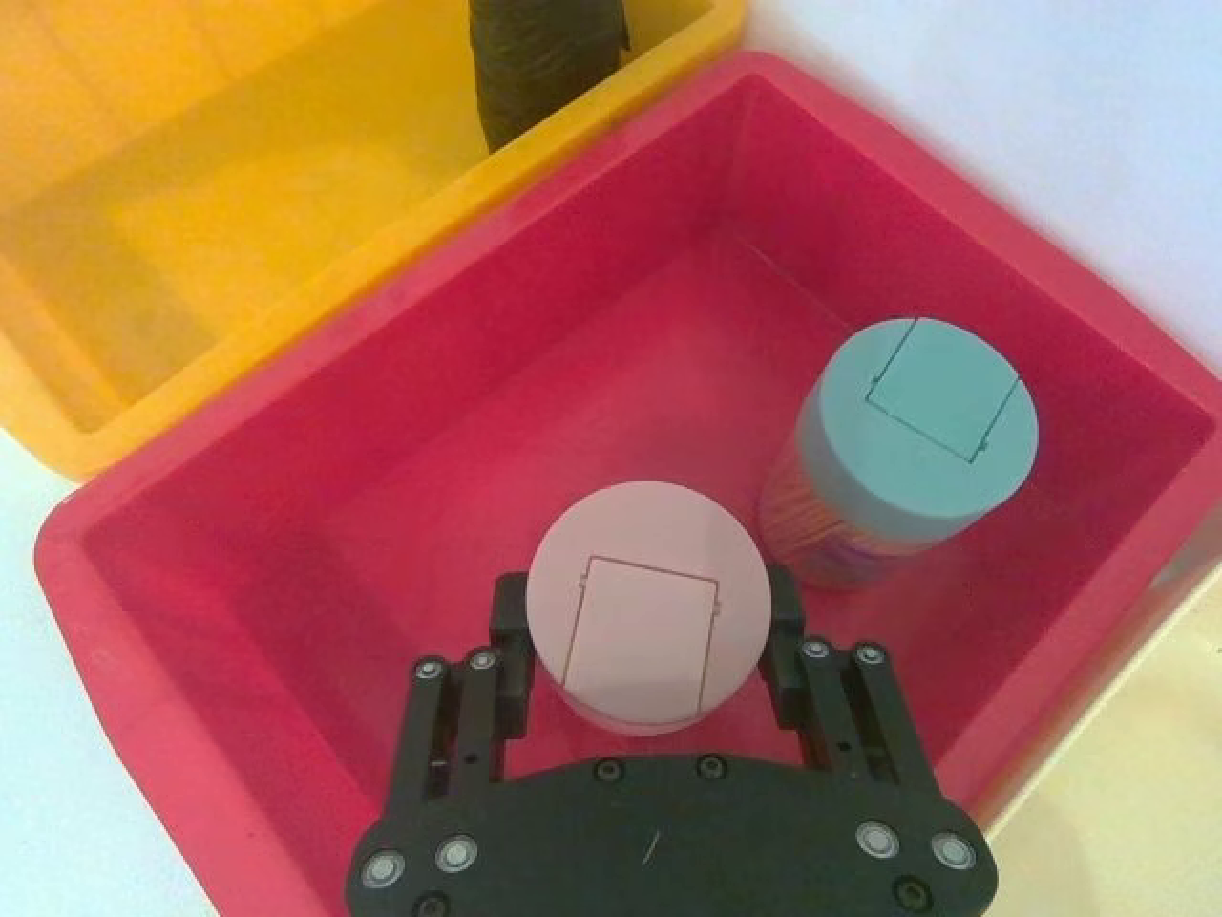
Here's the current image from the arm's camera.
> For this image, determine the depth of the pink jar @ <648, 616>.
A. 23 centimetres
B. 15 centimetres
B
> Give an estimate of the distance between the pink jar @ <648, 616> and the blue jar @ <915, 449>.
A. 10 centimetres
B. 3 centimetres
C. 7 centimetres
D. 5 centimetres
C
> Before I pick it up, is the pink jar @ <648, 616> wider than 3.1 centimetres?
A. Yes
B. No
A
